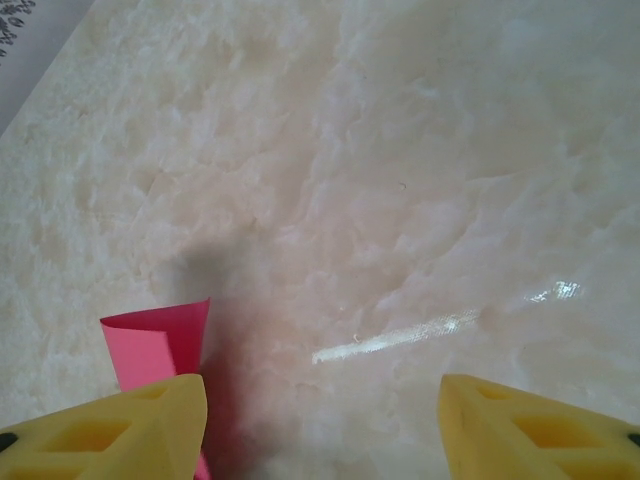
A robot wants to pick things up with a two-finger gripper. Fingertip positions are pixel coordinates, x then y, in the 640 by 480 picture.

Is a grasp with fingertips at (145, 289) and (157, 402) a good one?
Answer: Yes

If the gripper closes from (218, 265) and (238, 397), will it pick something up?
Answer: No

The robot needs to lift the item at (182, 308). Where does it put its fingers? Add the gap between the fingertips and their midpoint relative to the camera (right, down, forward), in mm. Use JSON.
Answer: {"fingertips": [[160, 292], [173, 389]], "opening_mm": 66, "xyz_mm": [-106, 66, 271]}

